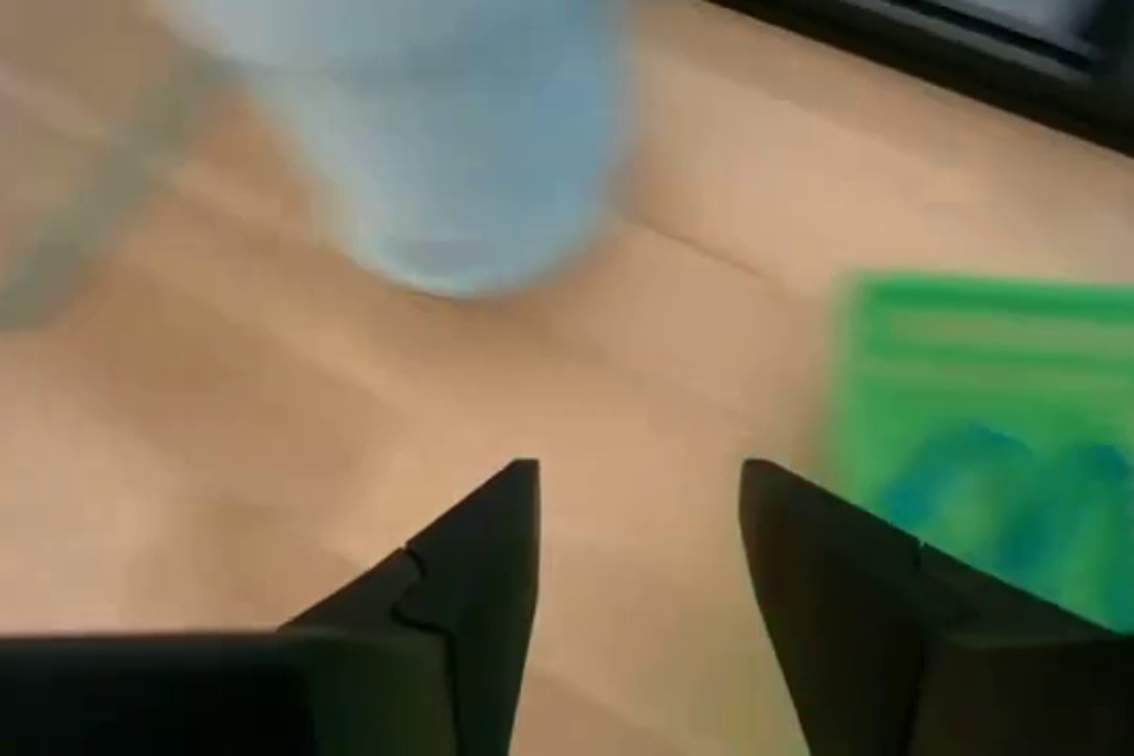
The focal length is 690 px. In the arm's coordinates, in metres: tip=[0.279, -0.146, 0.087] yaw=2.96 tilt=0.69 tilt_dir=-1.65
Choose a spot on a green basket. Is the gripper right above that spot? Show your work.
Green basket: pixel (1053, 364)
Spot straight below the gripper: (647, 545)
Offset right in the image ≈ 0.114 m
Offset up in the image ≈ 0.046 m
Image right, in the arm's axes = (cos(yaw), sin(yaw)) = (cos(2.96), sin(2.96)) = (-0.984, 0.181)
Image up, in the arm's axes = (-sin(yaw), cos(yaw)) = (-0.181, -0.984)
Move = offset right * image right + offset up * image up = 0.114 * (-0.984, 0.181) + 0.046 * (-0.181, -0.984) = (-0.121, -0.025) m
Target = tip + move = (0.279, -0.146) + (-0.121, -0.025) = (0.158, -0.171) m
Distance to move = sqrt((-0.121)^2 + (-0.025)^2) = 0.124 m
Lined up (within 0.02 m)? 0.124 >= 0.02, so no
